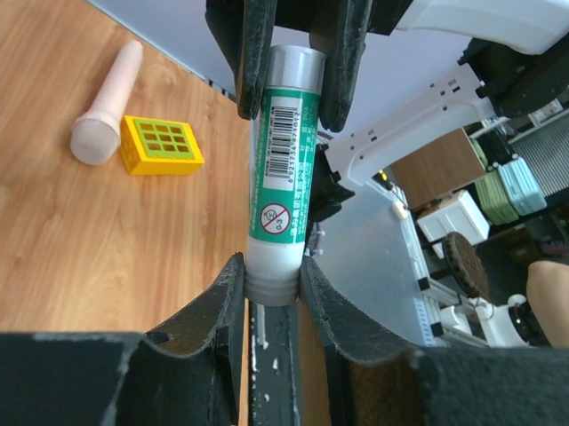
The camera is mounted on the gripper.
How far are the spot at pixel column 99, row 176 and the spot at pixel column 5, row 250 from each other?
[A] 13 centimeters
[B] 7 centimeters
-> A
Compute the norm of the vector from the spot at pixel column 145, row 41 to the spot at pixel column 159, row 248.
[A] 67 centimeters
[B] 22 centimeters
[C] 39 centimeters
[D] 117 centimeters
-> C
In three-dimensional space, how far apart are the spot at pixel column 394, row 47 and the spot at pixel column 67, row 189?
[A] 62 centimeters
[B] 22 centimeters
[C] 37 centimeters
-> A
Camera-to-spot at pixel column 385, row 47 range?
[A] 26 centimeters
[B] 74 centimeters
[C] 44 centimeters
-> B
